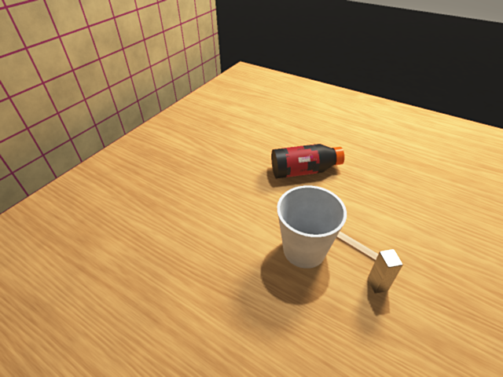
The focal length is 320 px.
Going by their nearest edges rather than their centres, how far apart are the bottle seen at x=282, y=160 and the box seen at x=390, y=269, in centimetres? 18.5cm
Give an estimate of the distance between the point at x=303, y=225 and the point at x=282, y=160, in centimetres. 11.4cm
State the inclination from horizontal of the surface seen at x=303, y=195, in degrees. 81 degrees
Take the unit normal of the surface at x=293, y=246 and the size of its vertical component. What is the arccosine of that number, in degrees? 81 degrees
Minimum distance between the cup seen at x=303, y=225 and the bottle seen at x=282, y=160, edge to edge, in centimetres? 9.7cm
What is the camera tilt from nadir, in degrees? 46 degrees
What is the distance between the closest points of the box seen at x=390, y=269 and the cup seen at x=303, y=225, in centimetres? 4.7cm
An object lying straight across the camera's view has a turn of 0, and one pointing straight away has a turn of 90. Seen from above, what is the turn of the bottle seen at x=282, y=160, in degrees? 10 degrees
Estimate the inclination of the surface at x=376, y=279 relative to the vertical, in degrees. 0 degrees
